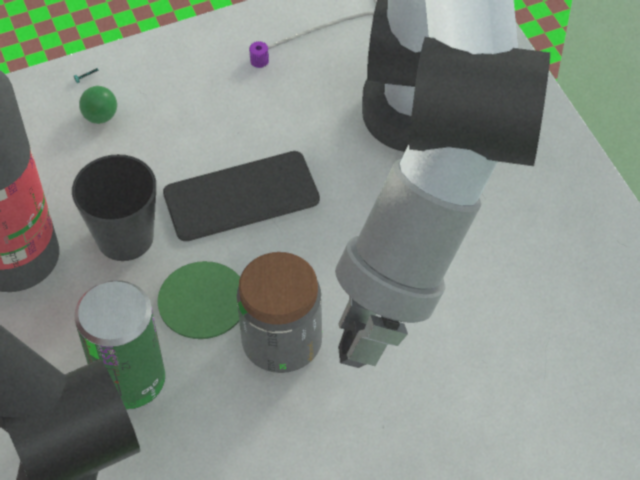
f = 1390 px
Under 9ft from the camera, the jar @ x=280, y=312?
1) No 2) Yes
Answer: 2
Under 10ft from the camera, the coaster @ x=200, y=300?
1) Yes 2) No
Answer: 1
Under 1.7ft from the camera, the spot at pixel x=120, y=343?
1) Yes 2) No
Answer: 2
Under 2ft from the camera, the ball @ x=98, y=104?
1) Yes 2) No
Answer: 2
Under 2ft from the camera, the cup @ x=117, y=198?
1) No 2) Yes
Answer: 1
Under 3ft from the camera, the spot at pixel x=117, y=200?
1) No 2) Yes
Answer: 1
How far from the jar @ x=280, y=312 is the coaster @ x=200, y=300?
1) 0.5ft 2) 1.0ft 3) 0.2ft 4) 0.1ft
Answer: 1
